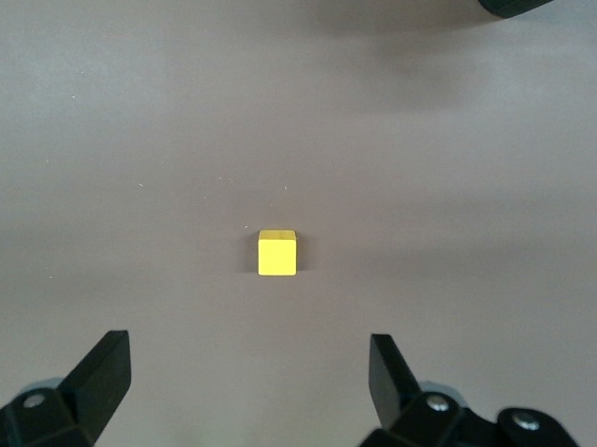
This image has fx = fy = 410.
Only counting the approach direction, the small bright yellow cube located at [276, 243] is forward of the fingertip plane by 37cm.
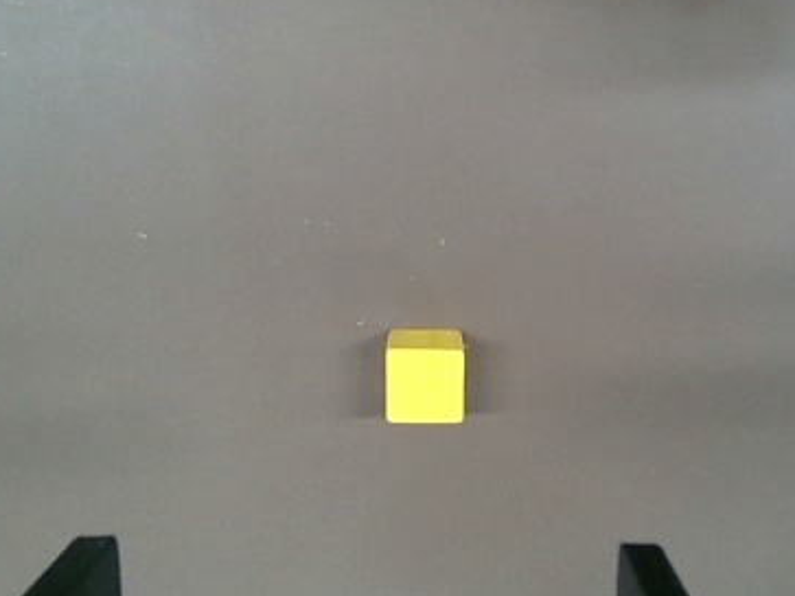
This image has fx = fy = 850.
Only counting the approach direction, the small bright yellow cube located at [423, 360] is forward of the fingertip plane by 37cm.
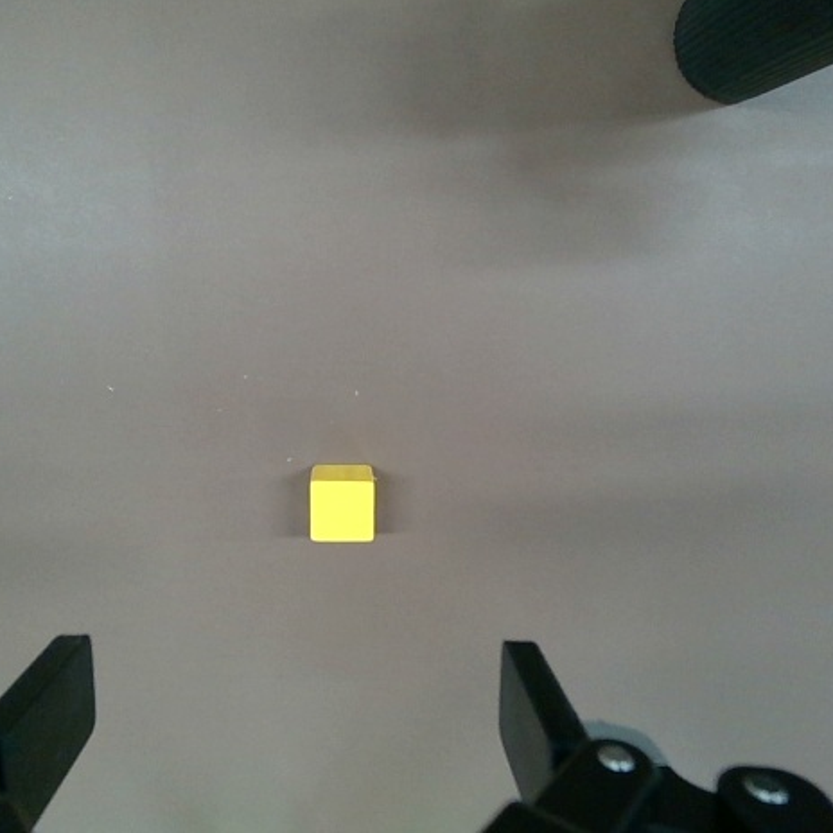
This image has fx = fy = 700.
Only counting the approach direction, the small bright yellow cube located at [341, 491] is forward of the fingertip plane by 37cm.
